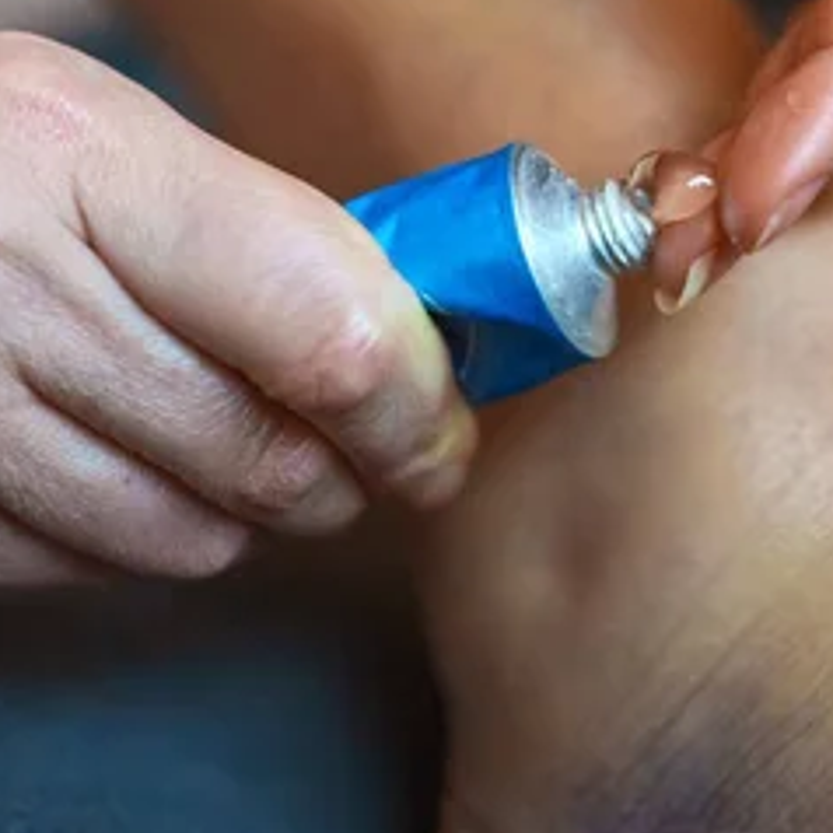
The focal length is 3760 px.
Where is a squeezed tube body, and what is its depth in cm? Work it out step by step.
Pixel: (512, 264)
Edge pixels: (355, 201), (614, 306)
Span in the image = sqrt((614 - 355)^2 + (306 - 201)^2) = 279 px
True span ≈ 3.1 cm
Distance from the camera = focal length * true span / span in the image = 3760 * 3.1 / 279 = 41.8 cm
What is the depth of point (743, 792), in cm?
46.2
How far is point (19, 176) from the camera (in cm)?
41.5
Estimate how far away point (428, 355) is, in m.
0.42
